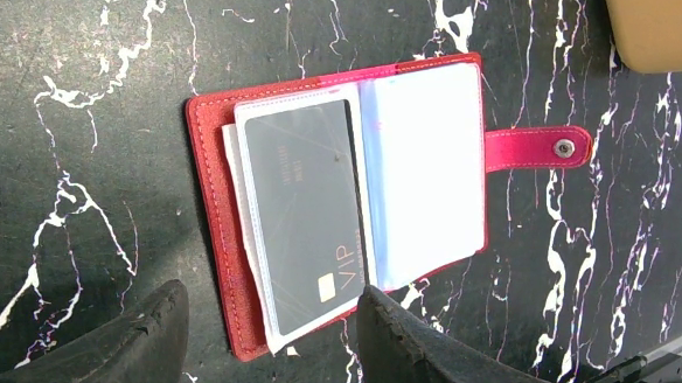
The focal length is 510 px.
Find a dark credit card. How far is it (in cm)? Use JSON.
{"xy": [299, 139], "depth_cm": 19.2}
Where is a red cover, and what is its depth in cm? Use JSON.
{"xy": [515, 147], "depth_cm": 26.2}
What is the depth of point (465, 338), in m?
0.29
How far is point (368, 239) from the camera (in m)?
0.22
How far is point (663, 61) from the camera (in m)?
0.30
